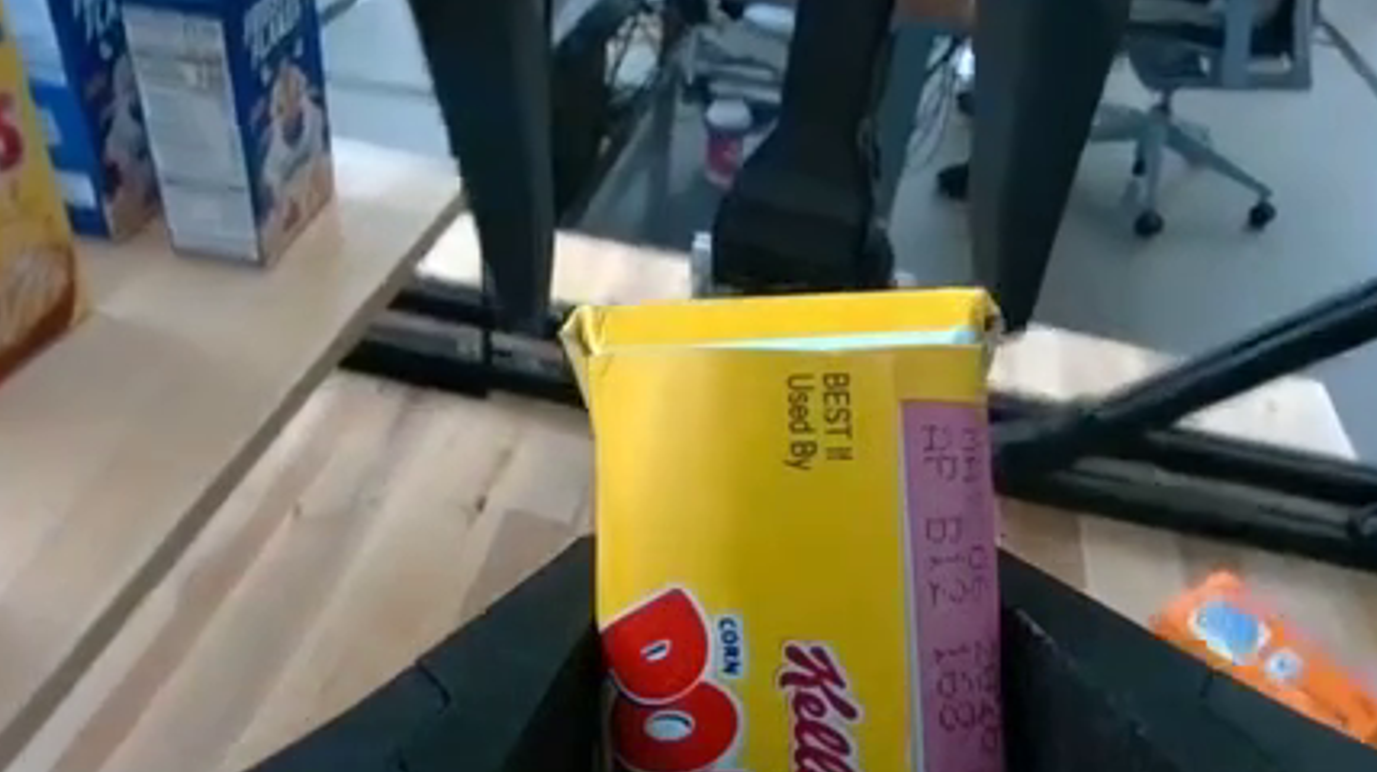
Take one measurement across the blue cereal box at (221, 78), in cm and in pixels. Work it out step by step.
Real span ≈ 6.9 cm
Opposite edges: (144, 87), (320, 68)
Span in pixels = √((320 - 144)² + (87 - 68)²) = 177 px
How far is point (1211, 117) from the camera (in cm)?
327.0
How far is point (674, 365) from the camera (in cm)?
8.3
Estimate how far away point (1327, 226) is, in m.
2.75
